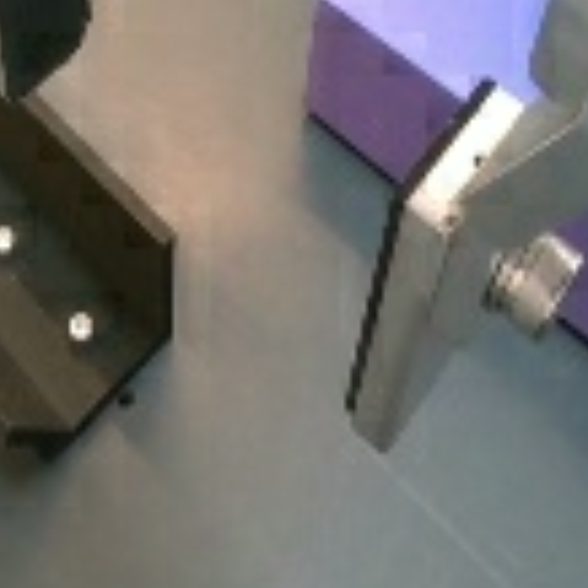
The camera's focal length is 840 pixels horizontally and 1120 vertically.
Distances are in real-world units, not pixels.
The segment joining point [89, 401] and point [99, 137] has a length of 118 mm.
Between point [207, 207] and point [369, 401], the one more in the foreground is point [369, 401].
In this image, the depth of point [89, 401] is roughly 326 mm.
